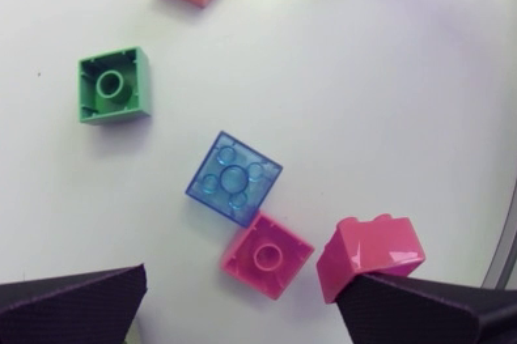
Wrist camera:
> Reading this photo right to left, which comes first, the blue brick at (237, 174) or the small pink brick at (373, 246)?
the small pink brick
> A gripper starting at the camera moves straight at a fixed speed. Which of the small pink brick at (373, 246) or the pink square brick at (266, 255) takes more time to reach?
the pink square brick
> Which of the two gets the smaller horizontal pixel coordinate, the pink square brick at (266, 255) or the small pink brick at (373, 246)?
the pink square brick
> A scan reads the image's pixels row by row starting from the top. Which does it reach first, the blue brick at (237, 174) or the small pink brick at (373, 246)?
the blue brick
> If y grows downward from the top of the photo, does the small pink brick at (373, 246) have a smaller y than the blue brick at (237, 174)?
no
